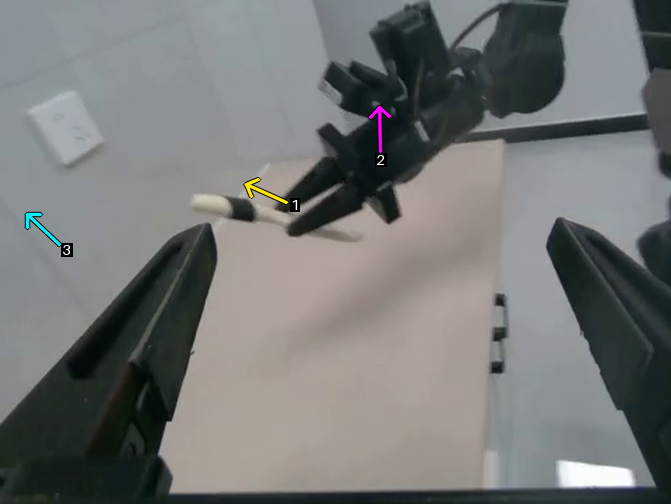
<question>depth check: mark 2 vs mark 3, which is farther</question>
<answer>Mark 3.</answer>
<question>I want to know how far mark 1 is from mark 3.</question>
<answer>About 52.7cm.</answer>
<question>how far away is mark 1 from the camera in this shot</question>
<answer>About 111.5cm.</answer>
